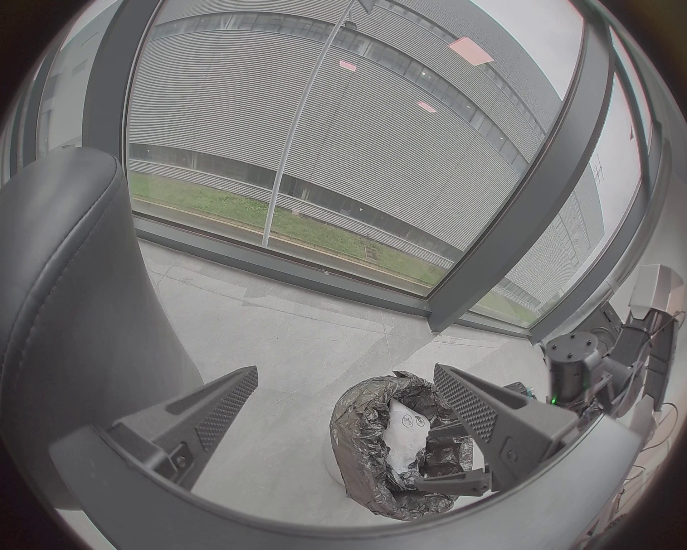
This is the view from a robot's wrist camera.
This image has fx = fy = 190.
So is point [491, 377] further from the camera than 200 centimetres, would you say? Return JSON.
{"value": false}
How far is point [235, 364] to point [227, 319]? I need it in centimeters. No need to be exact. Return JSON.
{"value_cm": 13}
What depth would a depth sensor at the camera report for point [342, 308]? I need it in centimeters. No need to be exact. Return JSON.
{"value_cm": 66}
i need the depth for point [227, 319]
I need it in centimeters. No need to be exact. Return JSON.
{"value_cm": 46}
